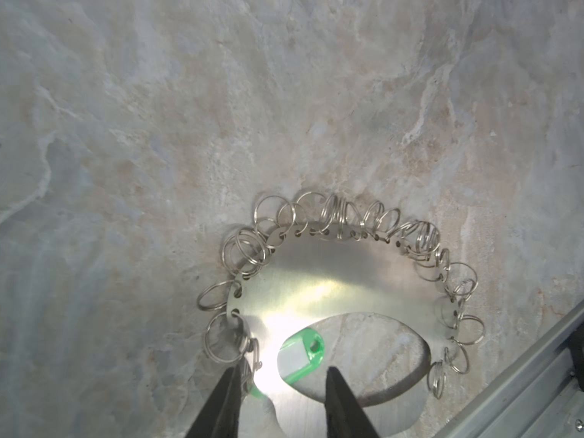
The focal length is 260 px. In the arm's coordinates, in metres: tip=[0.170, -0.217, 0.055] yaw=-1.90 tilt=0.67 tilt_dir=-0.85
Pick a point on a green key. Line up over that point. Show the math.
Green key: pixel (304, 356)
Spot straight below the gripper: (251, 340)
Gap right in the picture ≈ 0.033 m
Gap up in the picture ≈ -0.012 m
Picture right, in the arm's axes = (cos(yaw), sin(yaw)) = (cos(-1.90), sin(-1.90)) = (-0.323, -0.946)
Picture up, in the arm's axes = (-sin(yaw), cos(yaw)) = (0.946, -0.323)
Move = gap right * picture right + gap up * picture up = 0.033 * (-0.323, -0.946) + (-0.012) * (0.946, -0.323) = (-0.022, -0.027) m
Target = tip + move = (0.170, -0.217) + (-0.022, -0.027) = (0.148, -0.244) m
Distance to move = sqrt((-0.022)^2 + (-0.027)^2) = 0.035 m
Lined up to begin with (within 0.02 m)? 0.035 >= 0.02, so no
